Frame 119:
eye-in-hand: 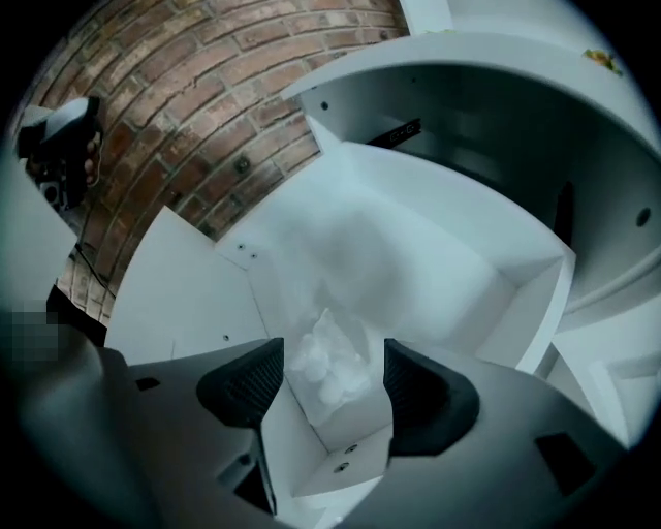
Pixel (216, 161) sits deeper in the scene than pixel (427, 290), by 10 cm.
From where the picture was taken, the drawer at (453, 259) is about 15 cm away.
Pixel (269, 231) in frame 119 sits 26 cm from the camera.
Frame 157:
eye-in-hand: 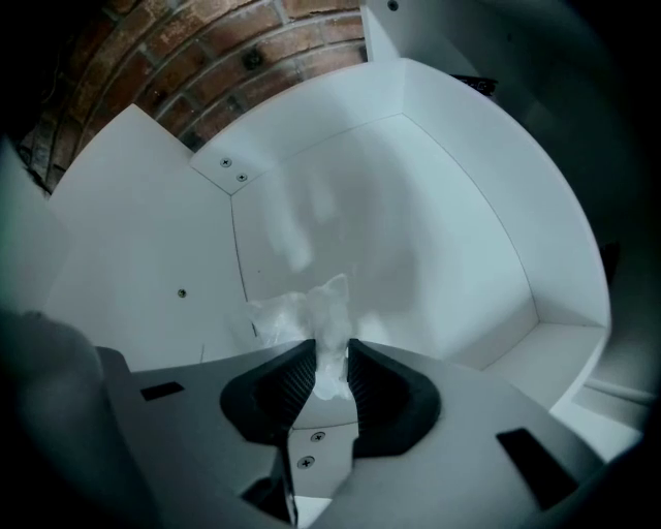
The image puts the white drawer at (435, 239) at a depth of 13 cm.
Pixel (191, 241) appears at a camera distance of 13 cm.
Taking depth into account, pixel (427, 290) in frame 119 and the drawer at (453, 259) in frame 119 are 5 cm apart.
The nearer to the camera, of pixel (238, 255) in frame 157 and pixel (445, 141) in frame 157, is pixel (445, 141) in frame 157.
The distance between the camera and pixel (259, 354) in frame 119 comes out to 6 cm.
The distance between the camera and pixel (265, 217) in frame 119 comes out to 24 cm.
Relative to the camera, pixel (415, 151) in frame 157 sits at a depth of 14 cm.
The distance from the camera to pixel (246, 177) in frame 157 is 19 cm.
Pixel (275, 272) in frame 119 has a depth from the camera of 26 cm.
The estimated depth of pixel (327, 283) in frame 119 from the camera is 22 cm.
